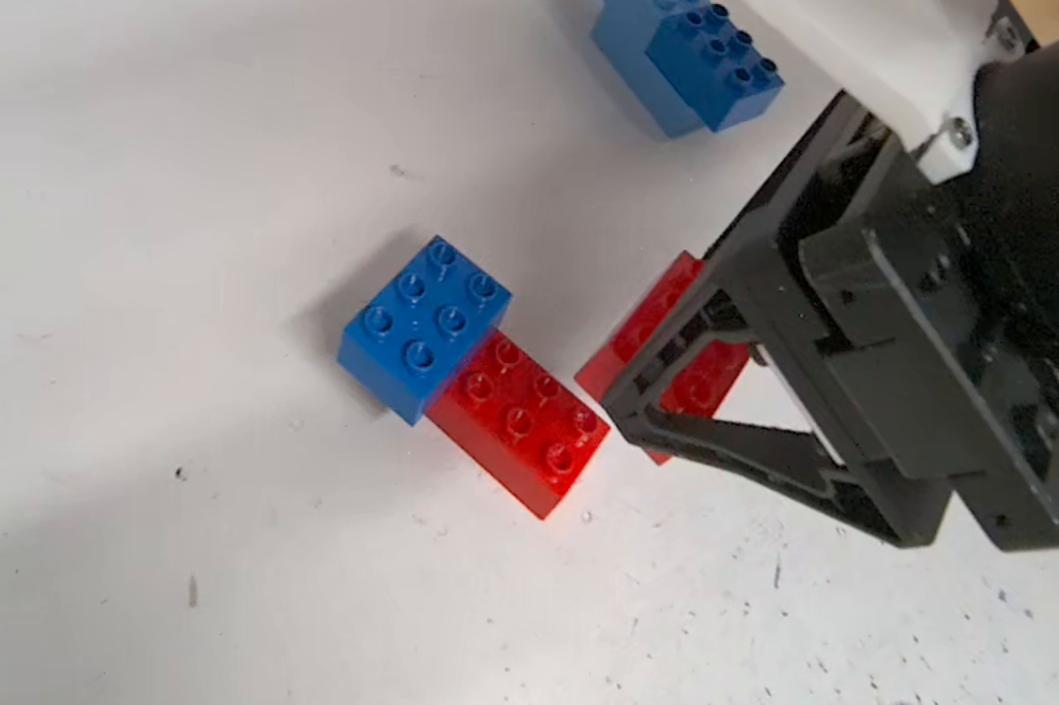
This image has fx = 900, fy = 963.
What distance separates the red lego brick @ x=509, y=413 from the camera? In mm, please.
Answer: 283 millimetres.
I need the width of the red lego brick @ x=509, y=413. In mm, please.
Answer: 47 millimetres.
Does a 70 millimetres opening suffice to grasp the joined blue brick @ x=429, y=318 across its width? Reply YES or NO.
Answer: YES.
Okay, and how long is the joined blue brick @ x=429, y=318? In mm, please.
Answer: 50 millimetres.
